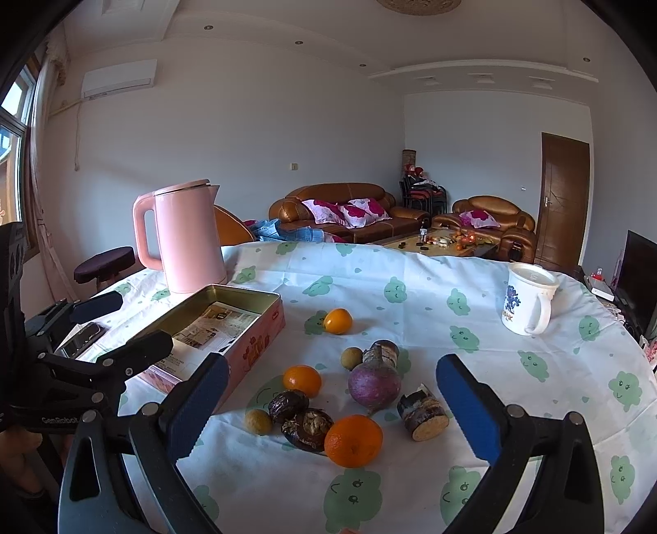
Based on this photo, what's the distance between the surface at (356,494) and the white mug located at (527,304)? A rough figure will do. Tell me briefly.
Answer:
About 0.3 m apart.
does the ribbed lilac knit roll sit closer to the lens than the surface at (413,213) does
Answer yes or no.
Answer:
No ribbed lilac knit roll in view, so I can't say.
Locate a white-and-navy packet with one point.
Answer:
I don't see any white-and-navy packet in this image.
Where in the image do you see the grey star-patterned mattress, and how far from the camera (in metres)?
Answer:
I can't tell, because I don't see any grey star-patterned mattress.
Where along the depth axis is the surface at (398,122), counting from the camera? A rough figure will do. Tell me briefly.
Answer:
Somewhere near 3.9 m.
